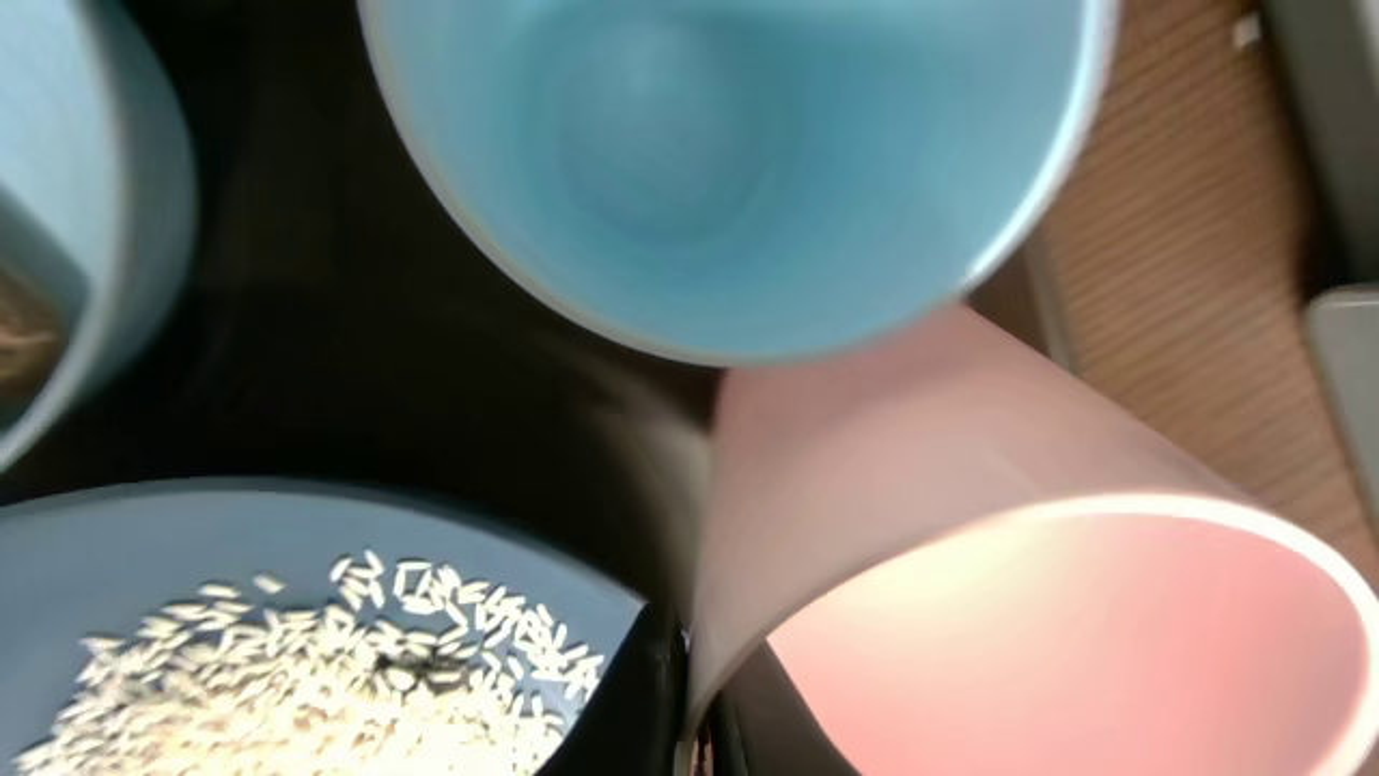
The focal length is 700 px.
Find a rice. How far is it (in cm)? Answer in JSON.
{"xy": [246, 688], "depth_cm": 15.2}
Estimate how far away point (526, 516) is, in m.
0.161
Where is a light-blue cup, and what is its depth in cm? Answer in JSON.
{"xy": [744, 173], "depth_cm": 15.1}
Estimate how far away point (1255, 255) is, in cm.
18.7
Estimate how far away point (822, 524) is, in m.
0.081
